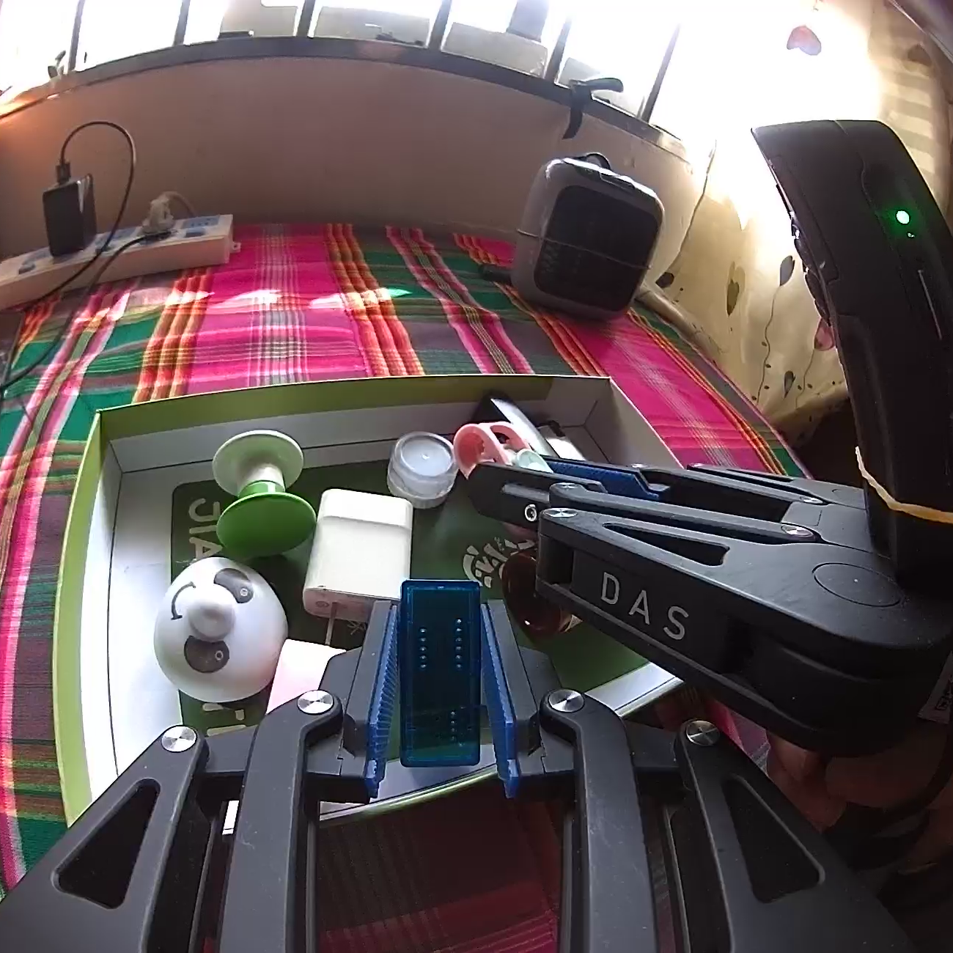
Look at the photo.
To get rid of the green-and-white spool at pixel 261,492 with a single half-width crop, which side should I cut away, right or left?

Left

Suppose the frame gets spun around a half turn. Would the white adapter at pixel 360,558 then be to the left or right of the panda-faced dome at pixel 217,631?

Left

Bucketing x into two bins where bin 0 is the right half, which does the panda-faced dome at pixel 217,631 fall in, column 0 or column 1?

Column 1

